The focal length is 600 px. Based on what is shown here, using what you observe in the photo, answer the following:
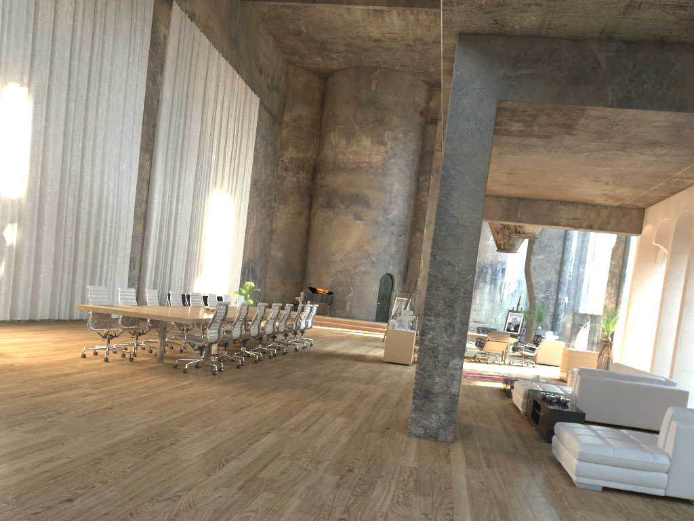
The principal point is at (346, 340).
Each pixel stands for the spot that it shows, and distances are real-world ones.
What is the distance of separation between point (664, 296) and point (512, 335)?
1135 centimetres

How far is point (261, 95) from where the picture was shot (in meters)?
24.2

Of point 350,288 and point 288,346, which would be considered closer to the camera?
point 288,346

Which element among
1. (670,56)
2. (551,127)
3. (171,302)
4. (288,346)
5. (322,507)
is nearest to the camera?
(322,507)

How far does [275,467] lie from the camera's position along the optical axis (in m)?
4.30

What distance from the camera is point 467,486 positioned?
14.4 ft

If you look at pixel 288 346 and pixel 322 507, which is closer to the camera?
pixel 322 507

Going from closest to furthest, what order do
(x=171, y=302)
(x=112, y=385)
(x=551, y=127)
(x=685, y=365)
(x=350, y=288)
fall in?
(x=551, y=127)
(x=112, y=385)
(x=685, y=365)
(x=171, y=302)
(x=350, y=288)

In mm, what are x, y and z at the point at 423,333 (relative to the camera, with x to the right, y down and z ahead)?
(746, -75, 5776)

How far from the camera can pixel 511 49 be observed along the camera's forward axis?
551 centimetres

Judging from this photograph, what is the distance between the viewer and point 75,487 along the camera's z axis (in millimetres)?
3460

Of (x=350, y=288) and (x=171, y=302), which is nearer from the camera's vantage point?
(x=171, y=302)

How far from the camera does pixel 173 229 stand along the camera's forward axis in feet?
58.3

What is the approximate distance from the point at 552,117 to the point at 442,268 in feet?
6.08

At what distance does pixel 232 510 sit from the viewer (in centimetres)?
339

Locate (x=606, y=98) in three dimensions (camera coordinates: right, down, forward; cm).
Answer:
(236, -220, 540)

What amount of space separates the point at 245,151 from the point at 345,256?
6.74 meters

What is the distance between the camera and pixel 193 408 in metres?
5.94

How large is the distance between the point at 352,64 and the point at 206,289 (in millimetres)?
13024

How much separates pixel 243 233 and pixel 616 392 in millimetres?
18357

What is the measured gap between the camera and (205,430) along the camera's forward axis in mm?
5138

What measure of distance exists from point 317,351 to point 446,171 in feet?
26.5

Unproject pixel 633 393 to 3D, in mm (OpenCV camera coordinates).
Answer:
(3702, 680, 7699)
